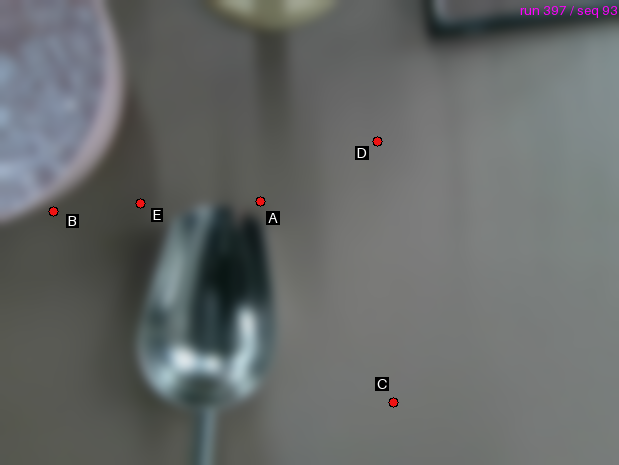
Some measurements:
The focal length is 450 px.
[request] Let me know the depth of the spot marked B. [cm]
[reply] 36.2 centimeters
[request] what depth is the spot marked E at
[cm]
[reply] 36.4 centimeters
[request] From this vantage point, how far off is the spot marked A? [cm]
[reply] 36.8 centimeters
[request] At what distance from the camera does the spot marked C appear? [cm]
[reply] 37.5 centimeters
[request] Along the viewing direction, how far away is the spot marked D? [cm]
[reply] 37.1 centimeters
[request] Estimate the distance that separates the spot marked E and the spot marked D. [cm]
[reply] 20.1 centimeters
